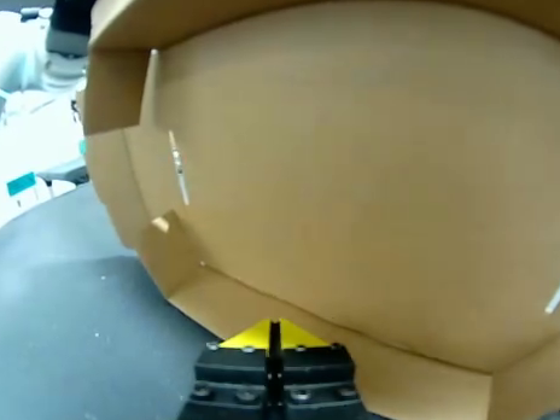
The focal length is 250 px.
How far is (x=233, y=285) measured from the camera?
146 mm

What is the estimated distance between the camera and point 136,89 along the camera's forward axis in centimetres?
10.7

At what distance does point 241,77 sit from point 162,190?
0.099 m

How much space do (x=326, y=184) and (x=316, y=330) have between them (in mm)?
73

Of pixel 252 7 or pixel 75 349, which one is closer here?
pixel 252 7

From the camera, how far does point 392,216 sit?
0.079 m

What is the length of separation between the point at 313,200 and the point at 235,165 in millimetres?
38

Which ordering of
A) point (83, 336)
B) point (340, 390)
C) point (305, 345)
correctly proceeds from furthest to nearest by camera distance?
1. point (83, 336)
2. point (305, 345)
3. point (340, 390)

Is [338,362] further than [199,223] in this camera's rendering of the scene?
No

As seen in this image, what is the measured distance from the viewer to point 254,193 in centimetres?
10.9

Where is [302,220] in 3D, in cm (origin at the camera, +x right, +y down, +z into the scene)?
(0.9, 0.4, 10.0)

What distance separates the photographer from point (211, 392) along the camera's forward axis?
0.060m

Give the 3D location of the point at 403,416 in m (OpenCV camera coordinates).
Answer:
(0.051, 0.082, 0.066)

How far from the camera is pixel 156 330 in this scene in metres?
0.118

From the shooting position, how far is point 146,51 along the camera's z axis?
0.097m

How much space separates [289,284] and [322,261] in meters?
0.028

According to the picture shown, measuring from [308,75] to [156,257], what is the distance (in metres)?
0.130

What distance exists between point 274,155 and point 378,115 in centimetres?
4.2

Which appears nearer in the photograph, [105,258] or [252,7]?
[252,7]

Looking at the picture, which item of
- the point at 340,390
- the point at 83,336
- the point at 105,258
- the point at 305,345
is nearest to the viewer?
the point at 340,390

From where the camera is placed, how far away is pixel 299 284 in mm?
117

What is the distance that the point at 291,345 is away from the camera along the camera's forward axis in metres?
0.083

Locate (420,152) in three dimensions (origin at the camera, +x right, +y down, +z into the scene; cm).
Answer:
(4.2, -1.8, 6.6)
